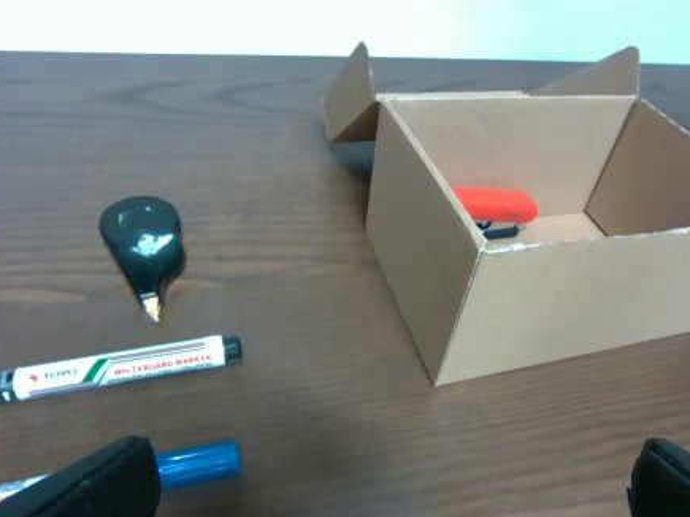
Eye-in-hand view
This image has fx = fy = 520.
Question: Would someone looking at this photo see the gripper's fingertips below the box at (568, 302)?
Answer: yes

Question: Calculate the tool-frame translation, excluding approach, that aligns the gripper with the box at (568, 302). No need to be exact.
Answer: right by 9 cm, down by 5 cm

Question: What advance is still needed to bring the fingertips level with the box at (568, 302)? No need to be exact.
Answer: 16 cm

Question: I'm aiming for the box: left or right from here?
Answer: right

